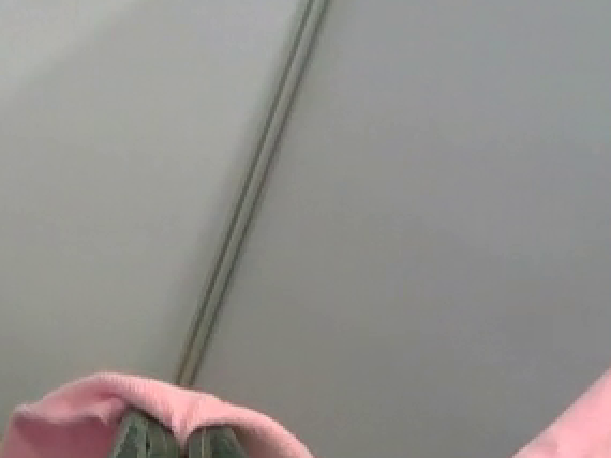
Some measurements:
Say which is nearer to the lens: the surface at [260, 337] or the surface at [451, 257]. Answer in JSON.
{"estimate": "surface at [451, 257]"}
What distance is the surface at [144, 270] from the camera at in inches? Answer in JSON.
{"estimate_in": 45.8}
Range to the surface at [127, 315] in inches? Answer in JSON.
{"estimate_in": 46.4}
Let me check the distance from the surface at [127, 315] to the surface at [93, 240]. I need it in inches. Answer in JSON.
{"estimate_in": 6.2}
